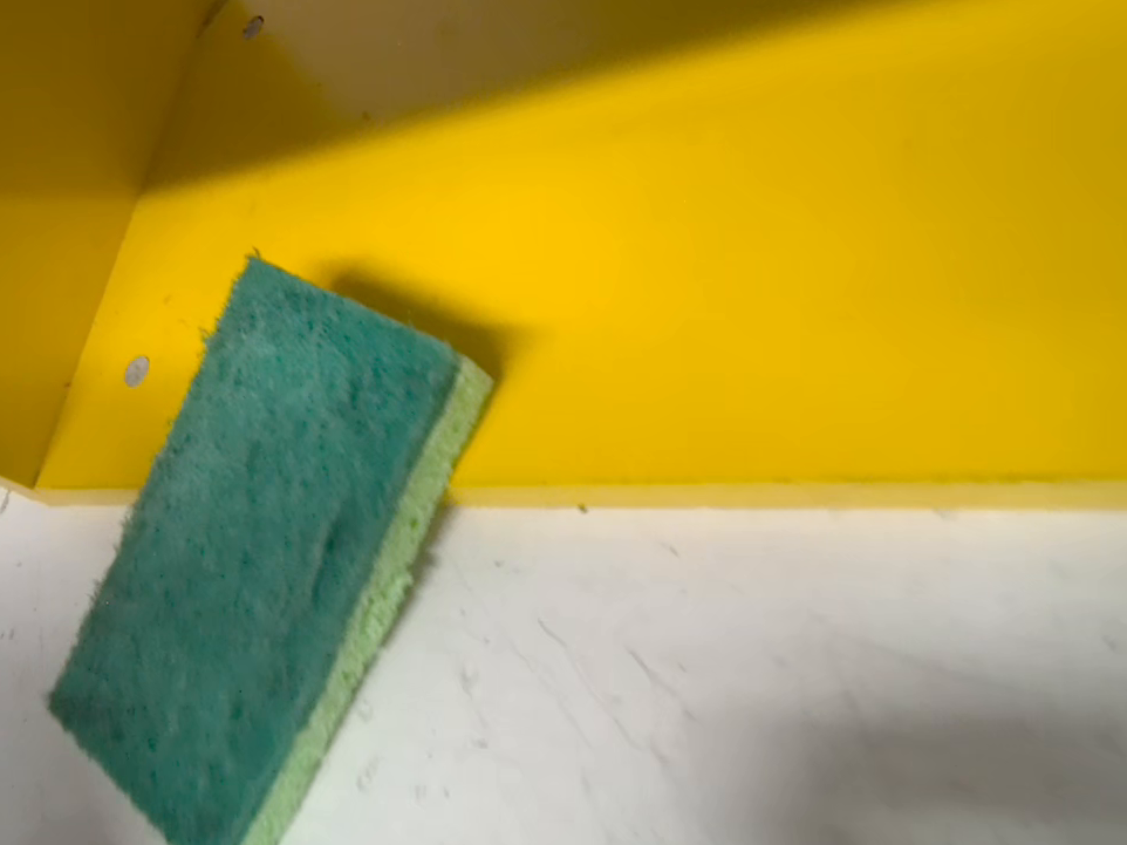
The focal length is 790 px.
Q: How far back from the lens is the green sponge, in cm? A rough figure will do.
A: 17 centimetres
Q: length the green sponge please
Answer in cm. A rough figure will do.
A: 11 centimetres
